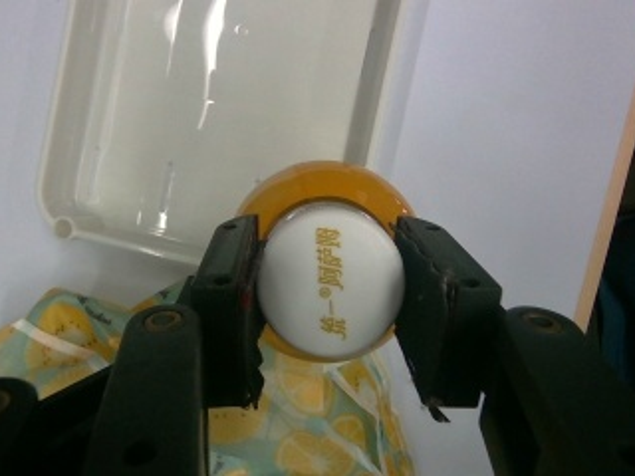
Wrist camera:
Edge to edge, the round white cap spans 31 millimeters.
The camera's distance to the round white cap comes out to 93 millimeters.
